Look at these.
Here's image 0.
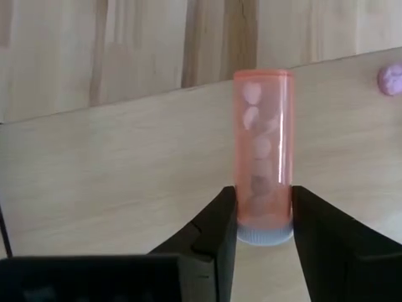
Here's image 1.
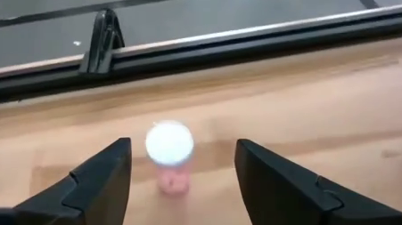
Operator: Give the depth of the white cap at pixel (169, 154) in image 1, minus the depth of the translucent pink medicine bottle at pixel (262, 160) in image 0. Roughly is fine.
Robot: 6 cm
